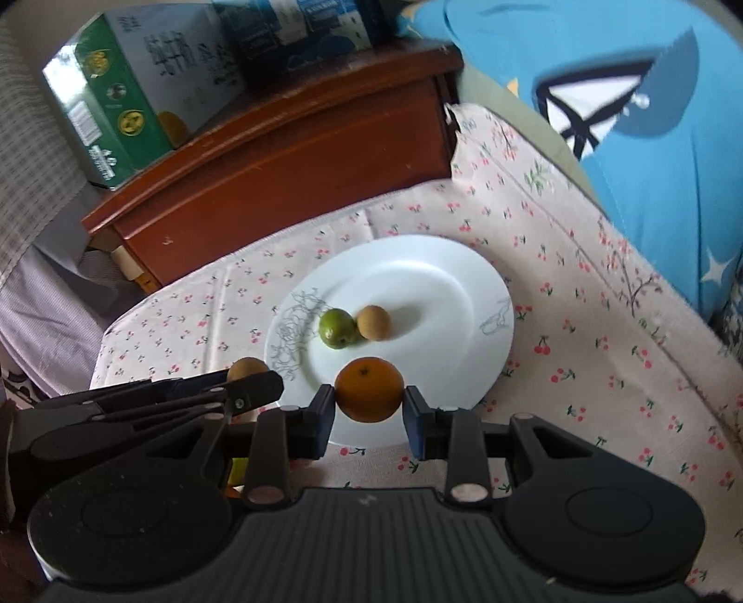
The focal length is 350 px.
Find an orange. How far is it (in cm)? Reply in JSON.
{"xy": [370, 386], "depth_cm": 13.5}
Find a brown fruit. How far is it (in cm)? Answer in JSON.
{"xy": [372, 321], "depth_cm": 26.1}
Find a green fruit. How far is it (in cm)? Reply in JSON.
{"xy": [339, 331], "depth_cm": 26.4}
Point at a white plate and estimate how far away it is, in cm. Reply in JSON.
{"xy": [447, 302], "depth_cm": 27.6}
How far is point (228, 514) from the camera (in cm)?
4.8
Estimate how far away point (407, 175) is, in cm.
38.6
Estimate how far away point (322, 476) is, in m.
0.217
